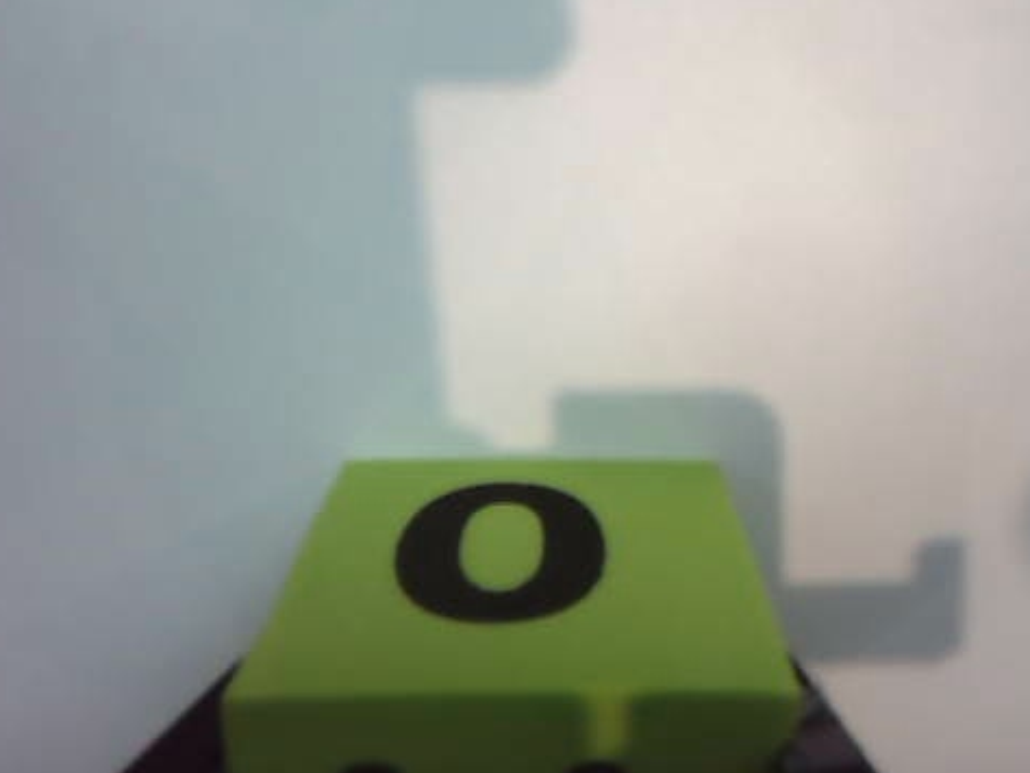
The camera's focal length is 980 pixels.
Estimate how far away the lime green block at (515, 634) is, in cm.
8.2
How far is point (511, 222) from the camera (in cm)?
12.4
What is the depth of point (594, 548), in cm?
9.7
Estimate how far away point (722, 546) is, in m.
0.10
